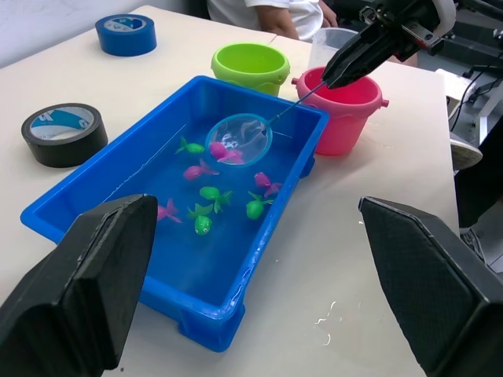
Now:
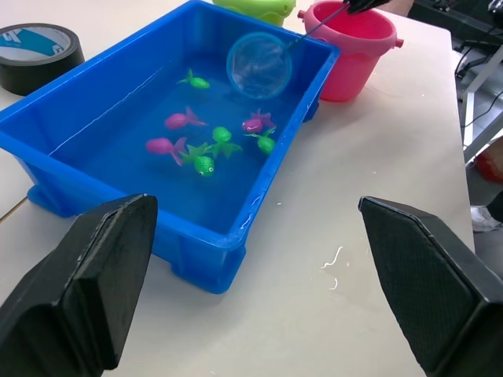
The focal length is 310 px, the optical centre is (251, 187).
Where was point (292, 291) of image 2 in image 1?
[287, 347]
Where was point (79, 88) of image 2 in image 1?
[100, 170]
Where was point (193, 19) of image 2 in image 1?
[199, 91]
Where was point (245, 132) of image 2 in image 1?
[245, 191]
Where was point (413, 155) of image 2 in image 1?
[407, 204]
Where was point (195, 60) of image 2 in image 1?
[201, 125]
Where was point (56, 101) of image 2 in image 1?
[81, 184]
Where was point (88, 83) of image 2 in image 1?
[107, 164]
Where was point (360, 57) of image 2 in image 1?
[349, 118]
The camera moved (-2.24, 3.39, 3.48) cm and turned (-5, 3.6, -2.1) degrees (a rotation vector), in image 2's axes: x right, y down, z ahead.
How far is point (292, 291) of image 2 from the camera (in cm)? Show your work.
Match in image 1: (287, 347)
Lens distortion: small
With the camera's turn undone = (287, 347) rotated by (5, -3.6, 2.1) degrees = (261, 314)
Disparity in x = 261 - 292 = -31 px
Pixels from centre = 261 - 251 = 10 px
Depth = (focal length × move right - pixels from centre × move ahead) / disparity = (310 × (-2.24) - 10 × 3.48) / (-31) = (-694.4 - 34.8) / (-31) = -729.2 / (-31) = 23.5 cm
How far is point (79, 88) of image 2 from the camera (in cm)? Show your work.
Match in image 1: (100, 170)
Lens distortion: small
With the camera's turn undone = (100, 170) rotated by (5, -3.6, 2.1) degrees = (75, 135)
Disparity in y = 135 - 88 = 47 px
Pixels from centre = 135 - 187 = -52 px
Depth = (focal length × move down - pixels from centre × move ahead) / disparity = (310 × 3.39 - (-52) × 3.48) / 47 = (1050.9 - (-180.96)) / 47 = 1231.86 / 47 = 26.2 cm
